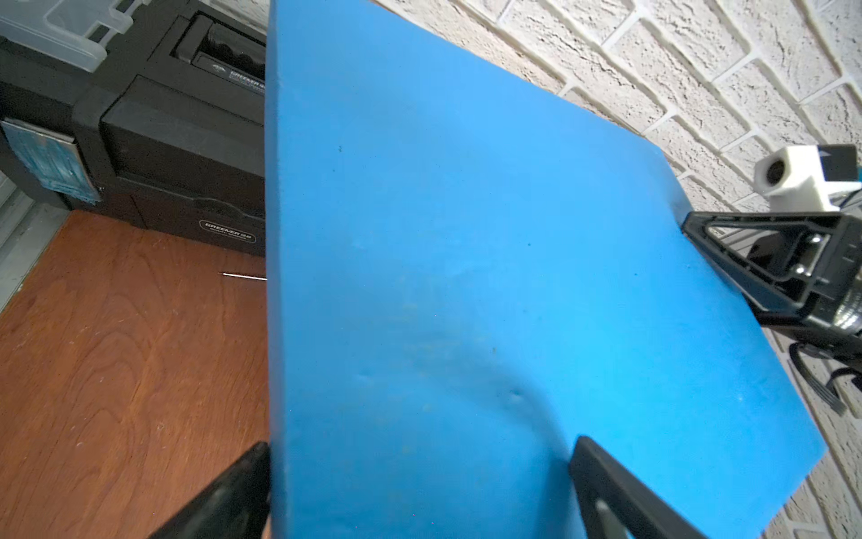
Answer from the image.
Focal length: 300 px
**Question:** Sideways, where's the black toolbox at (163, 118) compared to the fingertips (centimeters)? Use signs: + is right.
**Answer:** -23.1

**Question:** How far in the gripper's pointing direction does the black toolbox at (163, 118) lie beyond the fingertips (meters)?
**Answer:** 0.234

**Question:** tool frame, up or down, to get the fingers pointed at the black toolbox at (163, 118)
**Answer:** up

